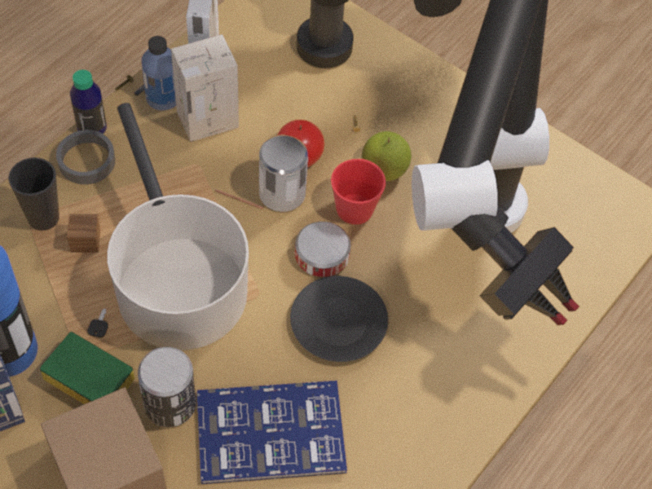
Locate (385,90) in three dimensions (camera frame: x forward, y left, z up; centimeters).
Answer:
(200.8, -10.2, 26.4)

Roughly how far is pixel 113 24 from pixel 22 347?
5.990 feet

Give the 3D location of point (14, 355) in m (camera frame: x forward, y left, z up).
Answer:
(1.645, 0.436, -0.156)

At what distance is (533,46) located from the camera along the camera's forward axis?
160.7cm

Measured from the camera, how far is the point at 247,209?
1862 millimetres

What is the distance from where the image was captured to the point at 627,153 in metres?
3.136

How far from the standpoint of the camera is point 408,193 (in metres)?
1.894

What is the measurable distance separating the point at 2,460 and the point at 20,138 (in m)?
1.599

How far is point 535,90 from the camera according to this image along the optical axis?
5.438 ft

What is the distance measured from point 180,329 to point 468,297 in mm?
444

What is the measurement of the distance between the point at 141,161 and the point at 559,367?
69.0cm

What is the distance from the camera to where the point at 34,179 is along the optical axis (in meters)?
1.793

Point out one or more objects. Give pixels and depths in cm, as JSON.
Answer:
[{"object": "can", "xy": [322, 248], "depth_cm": 178.8}, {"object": "box", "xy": [205, 87], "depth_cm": 183.1}]

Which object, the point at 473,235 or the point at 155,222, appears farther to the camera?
the point at 155,222

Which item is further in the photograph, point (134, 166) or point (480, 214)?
point (134, 166)

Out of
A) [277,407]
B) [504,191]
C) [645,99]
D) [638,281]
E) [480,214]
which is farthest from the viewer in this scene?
[645,99]

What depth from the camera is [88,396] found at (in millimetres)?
1638

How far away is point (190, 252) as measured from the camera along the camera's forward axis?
1808 mm
